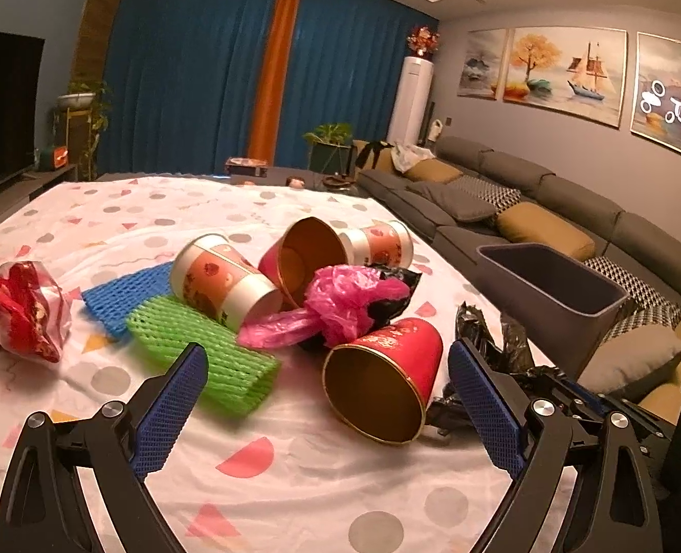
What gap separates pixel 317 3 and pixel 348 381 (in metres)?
3.70

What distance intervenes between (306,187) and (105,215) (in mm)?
1069

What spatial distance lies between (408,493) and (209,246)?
0.783 ft

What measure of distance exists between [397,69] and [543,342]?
367.8 centimetres

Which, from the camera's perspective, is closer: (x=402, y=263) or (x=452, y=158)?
(x=402, y=263)

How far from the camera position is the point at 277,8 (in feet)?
7.55

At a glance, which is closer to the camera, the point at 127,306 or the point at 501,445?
the point at 501,445

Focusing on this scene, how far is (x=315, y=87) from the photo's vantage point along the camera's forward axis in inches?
114.06

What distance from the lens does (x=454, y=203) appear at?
191.6cm

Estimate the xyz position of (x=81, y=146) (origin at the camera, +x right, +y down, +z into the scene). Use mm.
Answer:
(-1883, -925, 1528)

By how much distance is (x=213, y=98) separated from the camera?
8.605 ft

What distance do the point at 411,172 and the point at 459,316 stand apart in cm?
255.4

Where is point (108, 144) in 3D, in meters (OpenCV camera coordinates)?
(-2.467, -1.383, 2.415)

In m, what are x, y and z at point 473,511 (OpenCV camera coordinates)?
(0.088, 0.155, 0.148)

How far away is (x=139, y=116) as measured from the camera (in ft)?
7.97

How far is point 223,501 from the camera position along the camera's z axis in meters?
0.13

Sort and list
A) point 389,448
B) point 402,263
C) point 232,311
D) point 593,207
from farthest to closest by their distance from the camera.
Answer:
point 593,207 > point 402,263 > point 232,311 > point 389,448

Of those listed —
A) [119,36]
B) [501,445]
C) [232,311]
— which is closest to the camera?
[501,445]

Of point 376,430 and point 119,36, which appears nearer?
point 376,430

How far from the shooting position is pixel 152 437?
6.3 centimetres

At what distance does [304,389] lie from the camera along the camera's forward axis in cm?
22.4

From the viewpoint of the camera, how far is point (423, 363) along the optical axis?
0.641ft

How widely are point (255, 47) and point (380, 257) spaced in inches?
128.19
